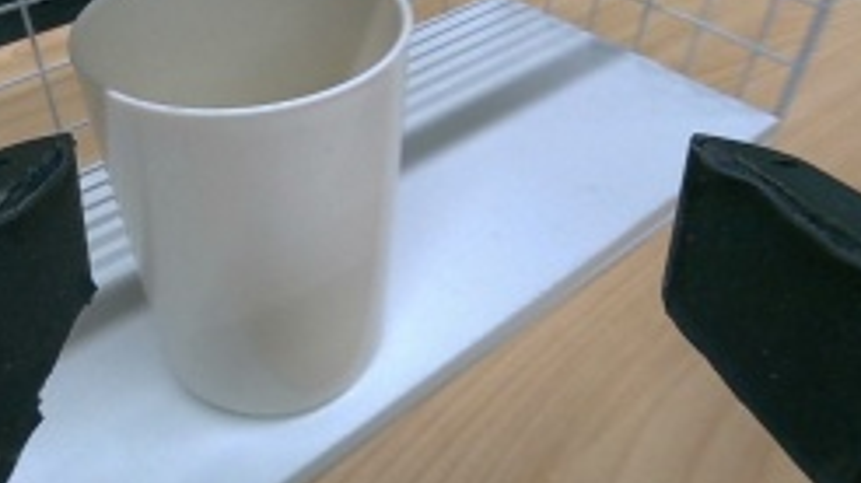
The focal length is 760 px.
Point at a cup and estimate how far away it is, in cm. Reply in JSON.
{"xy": [239, 54], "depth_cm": 19.9}
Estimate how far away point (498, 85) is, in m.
0.330
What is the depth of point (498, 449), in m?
0.214
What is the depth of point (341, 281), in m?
0.174
